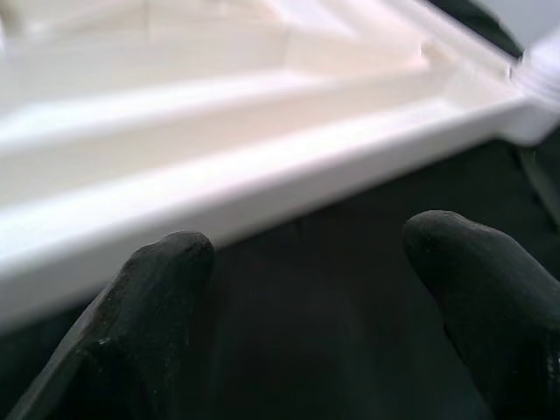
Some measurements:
the point at (467, 334) depth:
3 inches.
the point at (457, 281) depth estimate:
3 inches.
camera-to-point at (487, 294) distance:
3 inches.
the point at (478, 325) distance to camera:
3 inches.
the point at (473, 311) z-depth:
3 inches.
